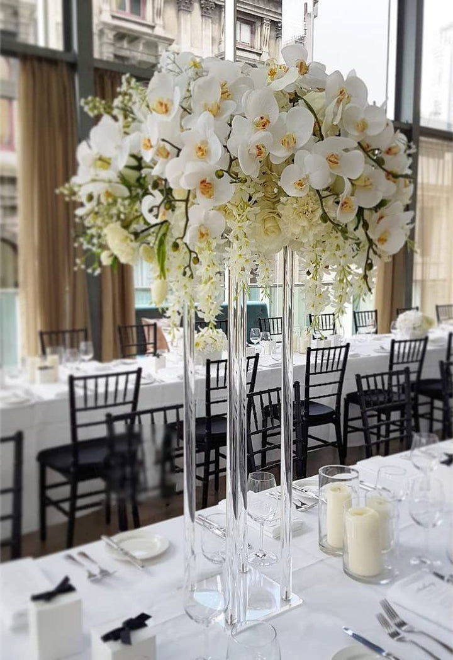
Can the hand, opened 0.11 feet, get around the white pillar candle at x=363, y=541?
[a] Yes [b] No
[b]
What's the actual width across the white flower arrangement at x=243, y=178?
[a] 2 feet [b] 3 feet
[a]
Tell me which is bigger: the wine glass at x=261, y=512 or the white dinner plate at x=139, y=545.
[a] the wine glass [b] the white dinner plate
[a]
